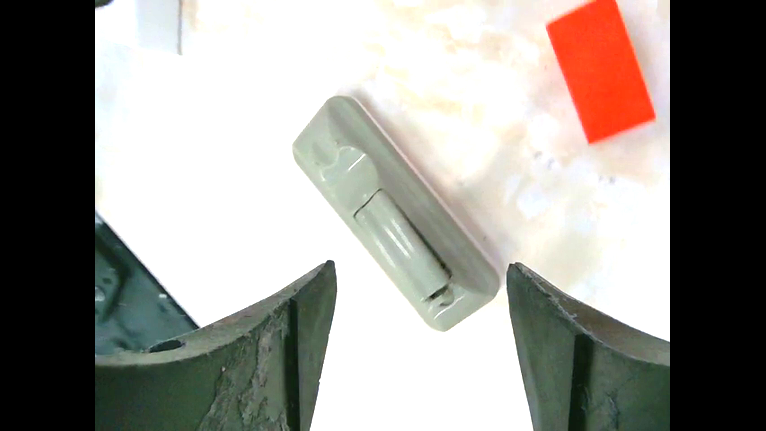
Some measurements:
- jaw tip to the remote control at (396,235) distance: 0.047 m
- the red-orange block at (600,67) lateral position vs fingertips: 0.068 m to the right
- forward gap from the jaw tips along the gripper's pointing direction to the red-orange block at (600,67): 0.057 m
